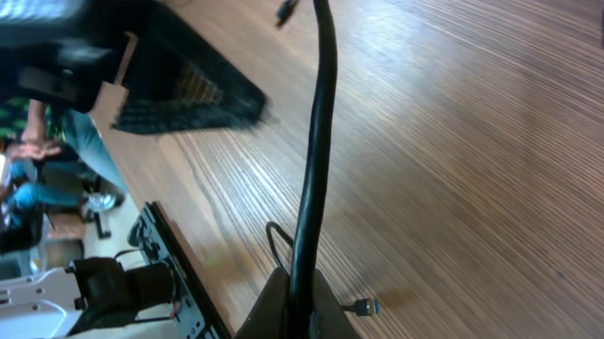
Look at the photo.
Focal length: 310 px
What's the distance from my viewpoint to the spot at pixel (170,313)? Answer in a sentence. The camera's distance to the spot at pixel (170,313) comes out to 45.6 cm.
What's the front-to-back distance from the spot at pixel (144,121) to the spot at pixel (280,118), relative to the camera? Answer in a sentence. The extra depth of the spot at pixel (280,118) over the spot at pixel (144,121) is 24.0 cm.
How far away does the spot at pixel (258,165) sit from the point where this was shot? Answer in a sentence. The z-distance from the camera to the spot at pixel (258,165) is 40.9 cm.
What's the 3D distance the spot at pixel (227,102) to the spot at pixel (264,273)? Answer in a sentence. The straight-line distance between the spot at pixel (227,102) and the spot at pixel (264,273) is 30.9 cm.
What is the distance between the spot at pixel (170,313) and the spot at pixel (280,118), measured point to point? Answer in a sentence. distance from the spot at pixel (170,313) to the spot at pixel (280,118) is roughly 33.3 cm
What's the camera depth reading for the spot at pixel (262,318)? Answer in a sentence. By my estimate, the spot at pixel (262,318) is 6.3 cm from the camera.
